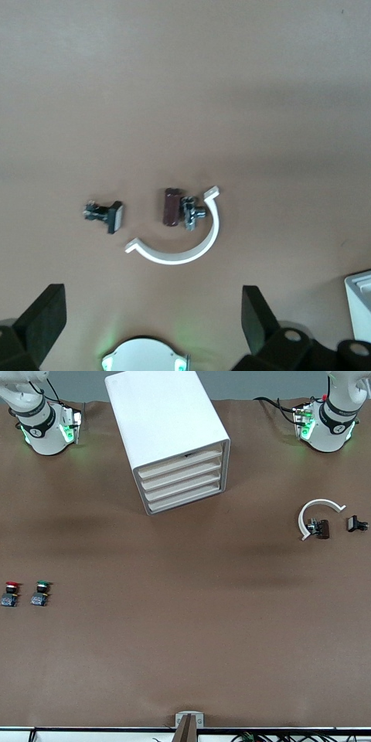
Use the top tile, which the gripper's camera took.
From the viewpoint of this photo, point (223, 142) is 48.5 centimetres away.
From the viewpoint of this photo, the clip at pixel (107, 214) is 50.8 centimetres away.
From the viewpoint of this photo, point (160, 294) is 60.2 centimetres away.
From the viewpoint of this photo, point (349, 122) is 48.0 centimetres away.
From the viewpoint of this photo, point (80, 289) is 59.2 centimetres away.
